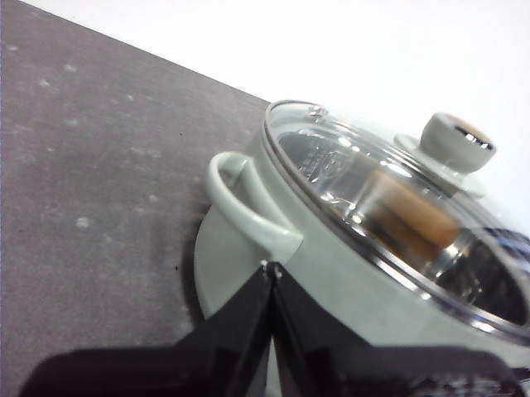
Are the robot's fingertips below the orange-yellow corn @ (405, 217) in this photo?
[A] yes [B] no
[A]

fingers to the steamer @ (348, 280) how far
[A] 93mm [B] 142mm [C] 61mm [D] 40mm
[C]

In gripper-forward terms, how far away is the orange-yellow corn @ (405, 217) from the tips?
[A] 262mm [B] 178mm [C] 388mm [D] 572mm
[B]

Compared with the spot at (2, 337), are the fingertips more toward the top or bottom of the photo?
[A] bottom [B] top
[B]

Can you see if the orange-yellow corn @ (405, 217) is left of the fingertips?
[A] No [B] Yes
[A]

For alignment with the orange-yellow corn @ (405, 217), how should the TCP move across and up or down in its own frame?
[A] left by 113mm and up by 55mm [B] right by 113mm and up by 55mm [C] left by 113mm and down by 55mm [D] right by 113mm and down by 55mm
[D]

